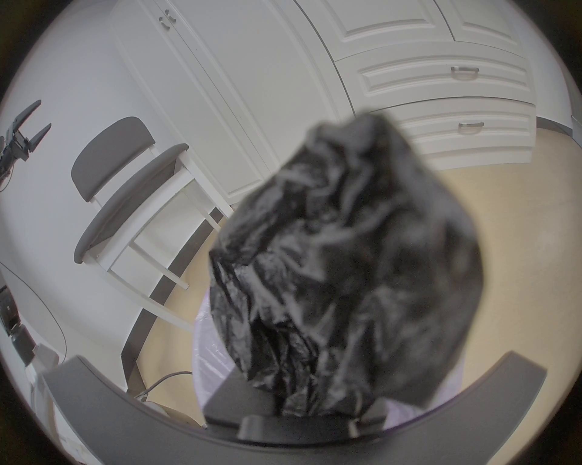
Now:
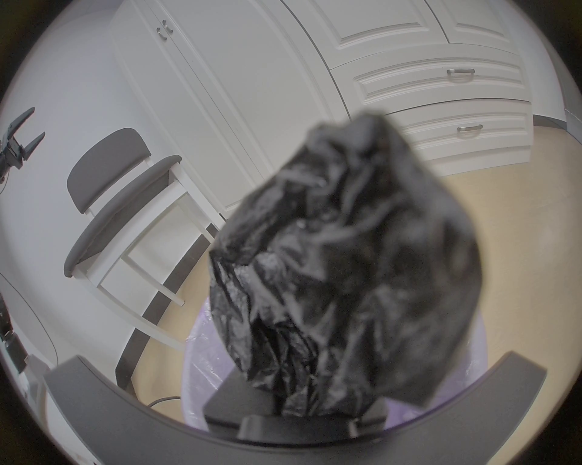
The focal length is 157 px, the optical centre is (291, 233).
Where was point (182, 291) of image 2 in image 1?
[186, 275]
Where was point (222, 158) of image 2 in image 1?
[227, 145]
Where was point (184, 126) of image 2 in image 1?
[188, 114]
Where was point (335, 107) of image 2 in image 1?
[339, 100]
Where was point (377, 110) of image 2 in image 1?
[380, 104]
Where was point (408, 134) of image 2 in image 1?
[409, 128]
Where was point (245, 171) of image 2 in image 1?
[249, 158]
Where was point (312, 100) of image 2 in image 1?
[316, 91]
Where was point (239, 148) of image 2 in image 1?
[244, 136]
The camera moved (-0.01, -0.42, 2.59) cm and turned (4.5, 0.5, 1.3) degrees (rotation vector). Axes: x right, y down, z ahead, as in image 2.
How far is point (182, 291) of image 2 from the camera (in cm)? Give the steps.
Same point in image 1: (186, 275)
Lens distortion: too large to triangulate
Estimated depth ≈ 73.0 cm
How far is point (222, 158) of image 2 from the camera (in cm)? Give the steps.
Same point in image 1: (227, 145)
Lens distortion: too large to triangulate
Estimated depth ≈ 62.3 cm
